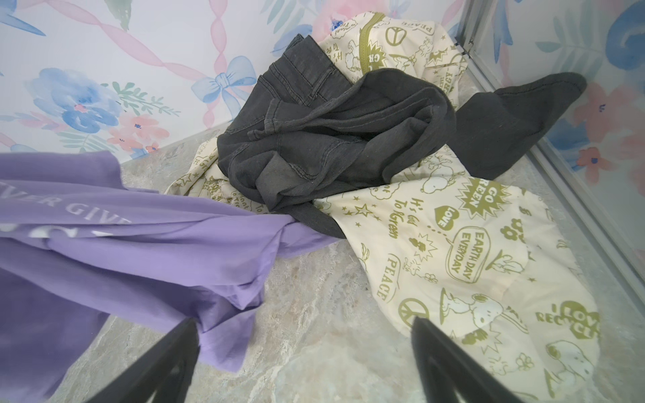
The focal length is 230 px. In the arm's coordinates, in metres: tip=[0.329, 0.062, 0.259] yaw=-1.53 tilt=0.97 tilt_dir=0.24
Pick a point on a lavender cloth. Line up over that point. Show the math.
Lavender cloth: at (155, 259)
Spot straight below the gripper: (355, 326)
Offset right in the picture ≈ -0.143 m
Offset up in the picture ≈ 0.049 m
Picture right, in the arm's axes = (cos(yaw), sin(yaw)) = (cos(-1.53), sin(-1.53)) = (0.041, -0.999)
Picture up, in the arm's axes = (-sin(yaw), cos(yaw)) = (0.999, 0.041)
Move = offset right × picture right + offset up × picture up = -0.143 × (0.041, -0.999) + 0.049 × (0.999, 0.041) = (0.043, 0.145) m
Target = tip + move = (0.329, 0.062) + (0.043, 0.145) = (0.372, 0.207) m
Distance to move = √(0.043² + 0.145²) = 0.151 m
Lined up already (within 0.02 m)? 0.151 ≥ 0.02, so no
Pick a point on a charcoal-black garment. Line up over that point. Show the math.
Charcoal-black garment: at (319, 137)
Spot straight below the gripper: (355, 326)
Offset right in the picture ≈ -0.016 m
Offset up in the picture ≈ 0.217 m
Picture right, in the arm's axes = (cos(yaw), sin(yaw)) = (cos(-1.53), sin(-1.53)) = (0.041, -0.999)
Picture up, in the arm's axes = (-sin(yaw), cos(yaw)) = (0.999, 0.041)
Move = offset right × picture right + offset up × picture up = -0.016 × (0.041, -0.999) + 0.217 × (0.999, 0.041) = (0.216, 0.025) m
Target = tip + move = (0.329, 0.062) + (0.216, 0.025) = (0.545, 0.087) m
Distance to move = √(0.216² + 0.025²) = 0.217 m
Lined up already (within 0.02 m)? 0.217 ≥ 0.02, so no
